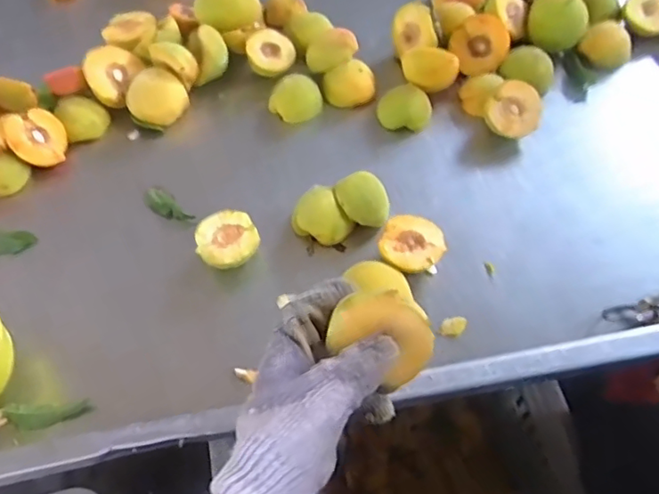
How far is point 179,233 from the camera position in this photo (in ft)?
1.905

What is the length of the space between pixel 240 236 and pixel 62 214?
0.680 feet

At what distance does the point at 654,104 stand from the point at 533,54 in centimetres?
13.4

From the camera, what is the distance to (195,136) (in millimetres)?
655

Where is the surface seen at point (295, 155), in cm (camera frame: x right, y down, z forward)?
(-3.9, -10.0, 64.2)

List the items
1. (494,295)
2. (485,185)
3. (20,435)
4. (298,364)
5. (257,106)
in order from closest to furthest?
(298,364) < (20,435) < (494,295) < (485,185) < (257,106)

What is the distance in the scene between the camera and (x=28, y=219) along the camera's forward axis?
23.16 inches

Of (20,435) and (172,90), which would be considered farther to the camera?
(172,90)

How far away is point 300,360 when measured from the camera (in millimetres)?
344

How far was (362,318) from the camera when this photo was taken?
0.348 meters

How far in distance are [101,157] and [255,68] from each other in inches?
7.94

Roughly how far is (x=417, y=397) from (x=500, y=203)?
25.7 cm

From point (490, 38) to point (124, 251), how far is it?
0.456 m

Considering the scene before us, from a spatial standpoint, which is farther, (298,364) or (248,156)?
(248,156)

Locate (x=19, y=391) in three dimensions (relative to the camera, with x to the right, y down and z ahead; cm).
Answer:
(-29.1, 13.5, 51.4)

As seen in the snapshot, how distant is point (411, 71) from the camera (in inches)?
26.04

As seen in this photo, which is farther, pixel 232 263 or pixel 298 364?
pixel 232 263

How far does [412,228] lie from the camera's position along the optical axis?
0.539 metres

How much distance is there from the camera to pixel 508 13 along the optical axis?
704mm

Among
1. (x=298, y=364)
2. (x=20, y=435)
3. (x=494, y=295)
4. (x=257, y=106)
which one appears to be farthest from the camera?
(x=257, y=106)

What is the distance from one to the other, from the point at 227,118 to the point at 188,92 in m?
0.060

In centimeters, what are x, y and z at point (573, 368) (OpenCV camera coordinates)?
(18.2, 9.2, 43.7)

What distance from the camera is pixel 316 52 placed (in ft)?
2.211
